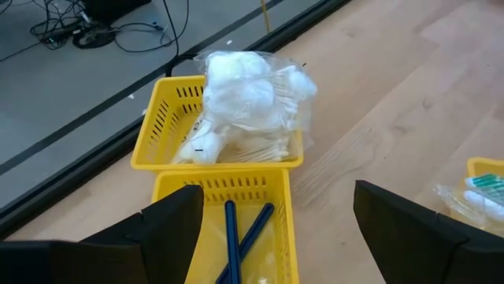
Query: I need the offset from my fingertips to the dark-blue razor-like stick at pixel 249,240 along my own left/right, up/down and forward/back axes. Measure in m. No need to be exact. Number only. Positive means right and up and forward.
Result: -0.02, -0.11, 0.09
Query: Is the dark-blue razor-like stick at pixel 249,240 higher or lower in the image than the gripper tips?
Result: lower
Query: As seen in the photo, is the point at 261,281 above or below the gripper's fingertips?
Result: below
